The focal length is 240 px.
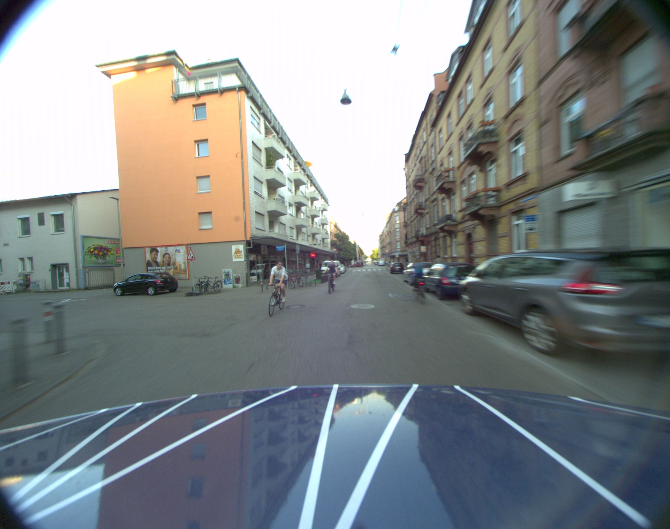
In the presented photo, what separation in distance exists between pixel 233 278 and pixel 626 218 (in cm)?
1925

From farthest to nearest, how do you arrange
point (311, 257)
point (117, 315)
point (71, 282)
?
point (311, 257) → point (71, 282) → point (117, 315)

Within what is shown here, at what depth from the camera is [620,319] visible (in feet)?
9.26

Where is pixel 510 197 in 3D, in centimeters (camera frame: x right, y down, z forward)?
(890, -352, 1200)

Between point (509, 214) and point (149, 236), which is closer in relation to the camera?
point (509, 214)

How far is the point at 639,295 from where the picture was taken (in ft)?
10.2

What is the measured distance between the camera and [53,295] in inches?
745

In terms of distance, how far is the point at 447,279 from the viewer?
867 cm

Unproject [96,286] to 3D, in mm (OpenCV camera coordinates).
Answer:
(-22404, 1794, 21925)

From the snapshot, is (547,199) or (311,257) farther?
(311,257)

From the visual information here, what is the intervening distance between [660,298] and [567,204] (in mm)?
6038

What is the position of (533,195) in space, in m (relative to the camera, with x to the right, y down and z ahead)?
(8.60, -3.12, 10.25)

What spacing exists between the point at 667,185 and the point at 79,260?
34.6 metres

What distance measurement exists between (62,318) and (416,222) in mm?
36497

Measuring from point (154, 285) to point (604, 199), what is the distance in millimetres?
21157

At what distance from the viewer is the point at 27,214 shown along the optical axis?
72.4 ft

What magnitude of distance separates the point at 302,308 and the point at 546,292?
698 centimetres

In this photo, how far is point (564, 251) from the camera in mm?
9031

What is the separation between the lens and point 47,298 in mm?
17197

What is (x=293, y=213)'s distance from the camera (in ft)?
91.4

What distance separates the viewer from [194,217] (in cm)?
1842

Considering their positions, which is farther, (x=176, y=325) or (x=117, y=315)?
(x=117, y=315)

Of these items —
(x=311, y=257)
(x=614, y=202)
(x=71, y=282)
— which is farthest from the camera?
(x=311, y=257)
